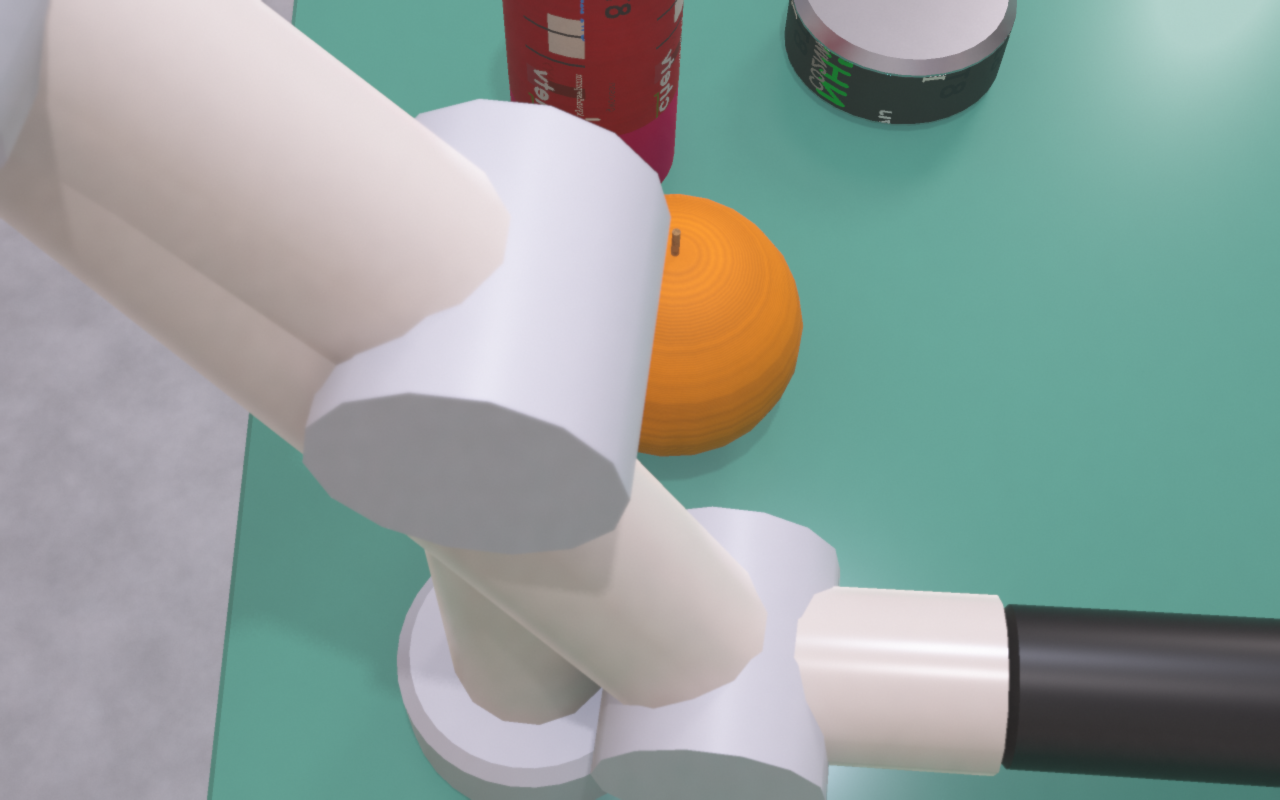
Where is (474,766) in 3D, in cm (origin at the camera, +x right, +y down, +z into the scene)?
(-4.5, 9.9, 39.7)

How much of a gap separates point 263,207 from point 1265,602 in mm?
361

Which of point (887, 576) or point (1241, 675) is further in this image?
point (887, 576)

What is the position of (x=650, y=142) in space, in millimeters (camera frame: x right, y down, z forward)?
(4, -91, 517)

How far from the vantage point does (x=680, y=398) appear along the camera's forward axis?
1.415 ft

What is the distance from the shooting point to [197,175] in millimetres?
217

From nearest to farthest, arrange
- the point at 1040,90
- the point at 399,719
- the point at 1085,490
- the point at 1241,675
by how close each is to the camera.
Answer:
the point at 1241,675
the point at 399,719
the point at 1085,490
the point at 1040,90

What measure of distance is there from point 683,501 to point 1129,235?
0.198m

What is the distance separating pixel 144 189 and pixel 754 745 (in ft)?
0.641

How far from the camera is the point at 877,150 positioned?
0.555 m

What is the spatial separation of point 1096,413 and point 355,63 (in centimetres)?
30.7

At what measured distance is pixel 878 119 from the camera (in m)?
0.554

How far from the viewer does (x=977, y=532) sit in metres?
0.473

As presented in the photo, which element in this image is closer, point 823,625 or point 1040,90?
point 823,625

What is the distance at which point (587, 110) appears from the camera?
0.491 metres

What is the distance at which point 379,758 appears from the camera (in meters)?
0.431

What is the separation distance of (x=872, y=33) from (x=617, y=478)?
334 millimetres

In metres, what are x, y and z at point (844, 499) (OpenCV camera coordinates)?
(0.067, 0.032, 0.478)

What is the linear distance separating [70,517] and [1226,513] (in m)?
1.000

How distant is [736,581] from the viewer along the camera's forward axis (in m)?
0.348

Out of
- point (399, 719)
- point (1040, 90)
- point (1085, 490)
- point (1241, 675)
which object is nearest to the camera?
point (1241, 675)

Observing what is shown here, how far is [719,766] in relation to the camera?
0.348 meters

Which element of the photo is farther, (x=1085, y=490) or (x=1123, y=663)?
(x=1085, y=490)
